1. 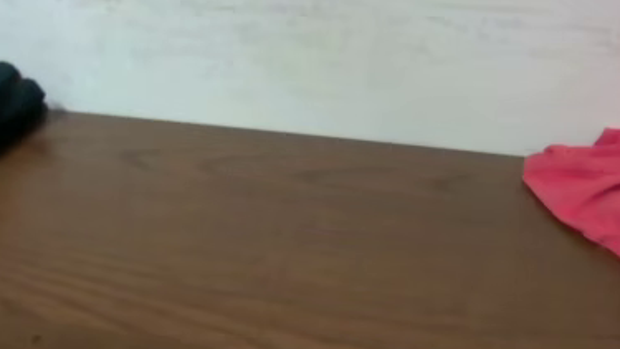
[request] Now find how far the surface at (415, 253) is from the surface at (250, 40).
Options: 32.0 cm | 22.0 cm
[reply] 32.0 cm
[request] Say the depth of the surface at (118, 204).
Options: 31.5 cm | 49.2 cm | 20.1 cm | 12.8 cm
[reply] 49.2 cm
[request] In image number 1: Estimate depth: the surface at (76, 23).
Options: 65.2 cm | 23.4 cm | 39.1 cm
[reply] 65.2 cm
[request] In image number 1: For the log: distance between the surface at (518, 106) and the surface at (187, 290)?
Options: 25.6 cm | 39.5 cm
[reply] 39.5 cm
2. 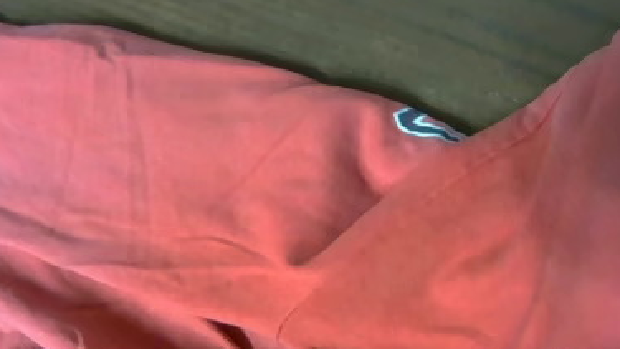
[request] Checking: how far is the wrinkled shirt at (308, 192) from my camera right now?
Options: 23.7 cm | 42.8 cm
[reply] 23.7 cm
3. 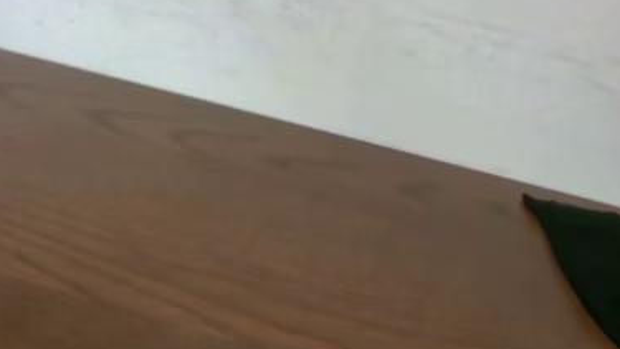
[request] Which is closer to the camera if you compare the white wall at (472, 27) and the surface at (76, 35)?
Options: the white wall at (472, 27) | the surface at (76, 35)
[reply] the white wall at (472, 27)
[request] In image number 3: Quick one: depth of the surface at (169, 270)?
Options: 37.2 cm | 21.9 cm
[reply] 37.2 cm
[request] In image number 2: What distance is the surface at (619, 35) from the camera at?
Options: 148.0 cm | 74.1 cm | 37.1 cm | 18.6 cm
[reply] 18.6 cm
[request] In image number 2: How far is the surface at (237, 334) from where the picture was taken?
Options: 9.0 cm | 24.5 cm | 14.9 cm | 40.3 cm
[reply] 24.5 cm
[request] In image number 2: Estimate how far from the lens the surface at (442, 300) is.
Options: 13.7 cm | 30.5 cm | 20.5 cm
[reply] 20.5 cm
